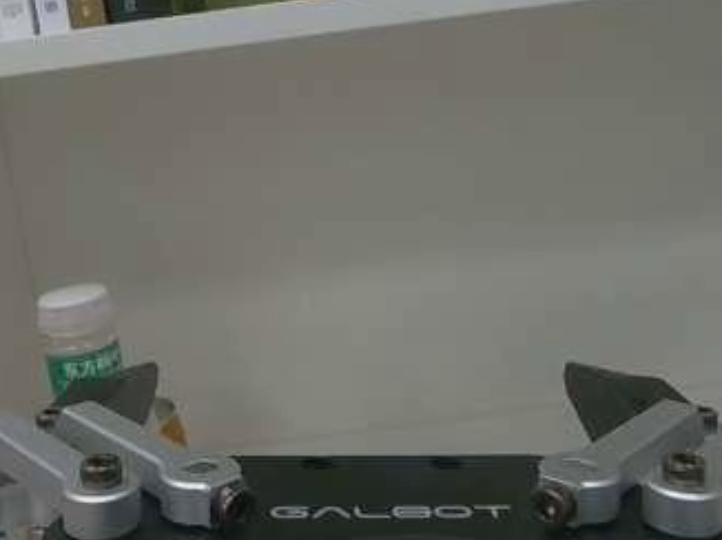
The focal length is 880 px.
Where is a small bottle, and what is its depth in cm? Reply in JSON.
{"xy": [76, 313], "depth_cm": 47.3}
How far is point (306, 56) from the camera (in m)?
0.669
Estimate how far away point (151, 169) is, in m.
0.682
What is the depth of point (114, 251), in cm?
69.3
